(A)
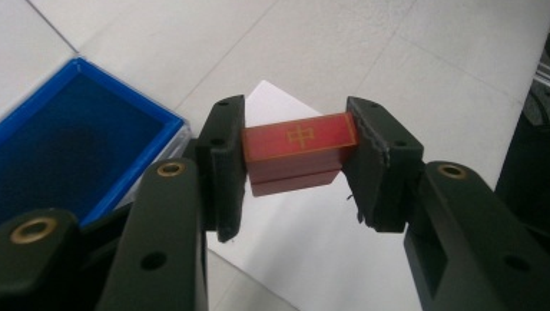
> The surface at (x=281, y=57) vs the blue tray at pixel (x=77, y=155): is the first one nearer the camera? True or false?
False
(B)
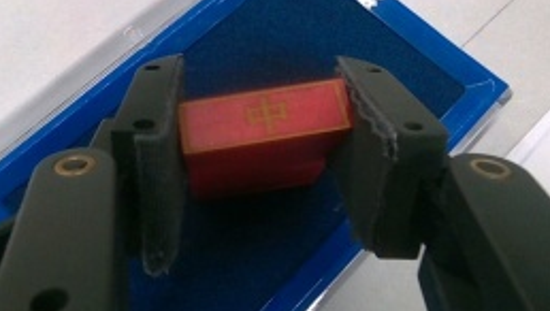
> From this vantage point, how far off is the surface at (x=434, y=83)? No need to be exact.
I'd say 14 cm.
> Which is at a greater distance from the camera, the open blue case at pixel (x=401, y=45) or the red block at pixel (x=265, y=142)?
The open blue case, it's more distant.
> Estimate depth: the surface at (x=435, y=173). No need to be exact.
Roughly 8 cm.
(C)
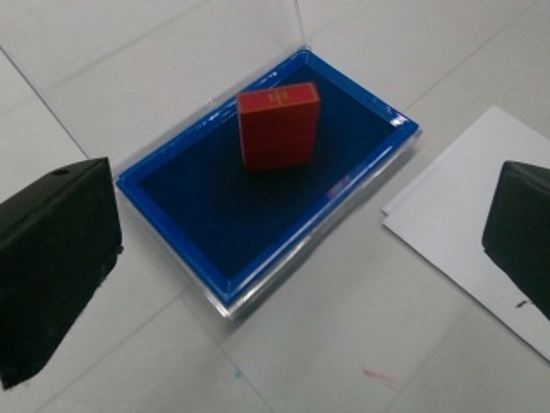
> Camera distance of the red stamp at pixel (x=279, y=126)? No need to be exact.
I'd estimate 15 cm.
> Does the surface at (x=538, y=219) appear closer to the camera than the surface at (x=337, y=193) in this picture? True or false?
True
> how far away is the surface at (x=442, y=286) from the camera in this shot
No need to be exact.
It's roughly 17 cm from the lens.
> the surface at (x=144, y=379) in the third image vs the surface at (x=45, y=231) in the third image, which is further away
It's the surface at (x=144, y=379) in the third image.
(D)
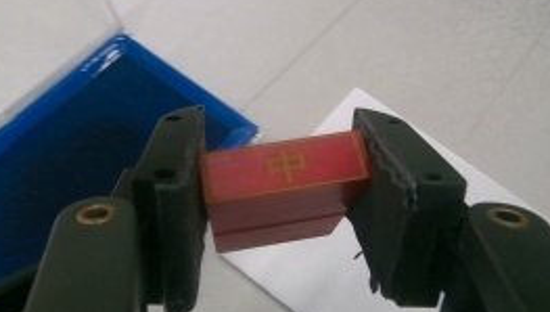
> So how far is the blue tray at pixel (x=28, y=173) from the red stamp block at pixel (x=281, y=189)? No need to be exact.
Estimated: 13 cm.
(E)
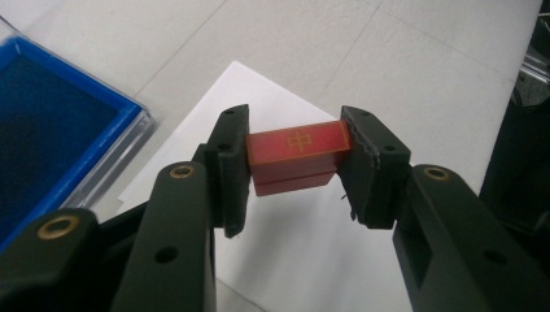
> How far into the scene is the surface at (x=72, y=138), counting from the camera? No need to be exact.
It's roughly 14 cm from the lens.
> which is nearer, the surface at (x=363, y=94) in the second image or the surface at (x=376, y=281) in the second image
The surface at (x=363, y=94) in the second image.
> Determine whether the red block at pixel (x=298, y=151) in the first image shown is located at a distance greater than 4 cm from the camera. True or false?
True
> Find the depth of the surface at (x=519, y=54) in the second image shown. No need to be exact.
That's 16 cm.
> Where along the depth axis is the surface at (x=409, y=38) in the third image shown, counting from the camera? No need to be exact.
That's 25 cm.
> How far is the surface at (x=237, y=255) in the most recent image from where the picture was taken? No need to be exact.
The depth is 14 cm.
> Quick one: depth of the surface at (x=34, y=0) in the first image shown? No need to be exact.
It's about 23 cm away.
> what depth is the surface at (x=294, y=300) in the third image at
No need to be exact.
That's 17 cm.
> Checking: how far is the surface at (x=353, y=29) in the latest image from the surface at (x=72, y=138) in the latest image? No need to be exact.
Roughly 18 cm.
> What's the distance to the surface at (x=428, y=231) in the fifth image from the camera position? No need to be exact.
The depth is 6 cm.
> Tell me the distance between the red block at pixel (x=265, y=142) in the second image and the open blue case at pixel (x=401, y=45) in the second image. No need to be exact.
Best guess: 7 cm.
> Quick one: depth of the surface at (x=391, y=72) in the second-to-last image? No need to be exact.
About 24 cm.
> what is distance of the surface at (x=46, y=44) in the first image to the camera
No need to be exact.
It's roughly 21 cm from the lens.
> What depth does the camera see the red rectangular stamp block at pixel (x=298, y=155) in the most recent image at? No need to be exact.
9 cm or so.
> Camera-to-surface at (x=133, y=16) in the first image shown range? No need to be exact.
23 cm, roughly.
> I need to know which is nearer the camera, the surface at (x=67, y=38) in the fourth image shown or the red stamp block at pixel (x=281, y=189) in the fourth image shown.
It looks like the red stamp block at pixel (x=281, y=189) in the fourth image shown is nearer.
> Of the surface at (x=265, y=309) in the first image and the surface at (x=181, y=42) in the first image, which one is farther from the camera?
The surface at (x=181, y=42) in the first image sits farther back.
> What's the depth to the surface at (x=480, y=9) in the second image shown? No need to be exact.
17 cm.
